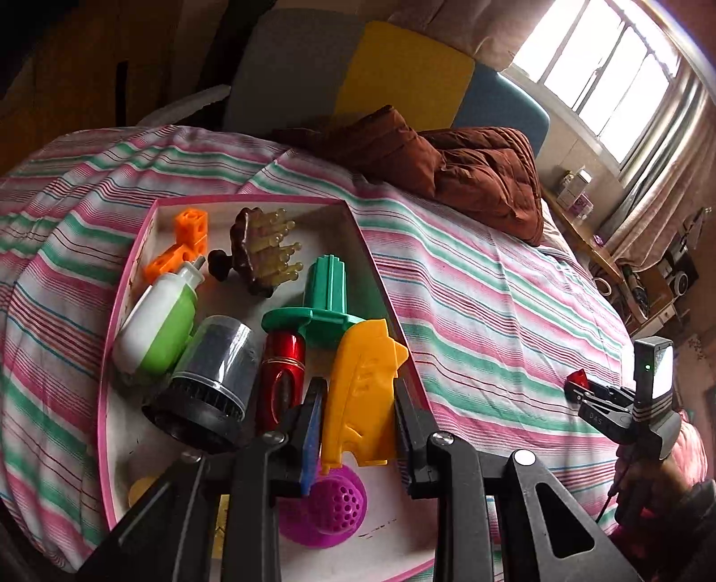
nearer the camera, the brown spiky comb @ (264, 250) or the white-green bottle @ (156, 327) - the white-green bottle
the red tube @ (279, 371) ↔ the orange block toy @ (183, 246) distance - 122mm
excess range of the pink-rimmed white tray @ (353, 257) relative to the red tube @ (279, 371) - 87mm
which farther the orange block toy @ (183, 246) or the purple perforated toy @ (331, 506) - the orange block toy
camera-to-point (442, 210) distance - 395mm
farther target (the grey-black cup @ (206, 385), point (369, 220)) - point (369, 220)
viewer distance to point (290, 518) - 116mm
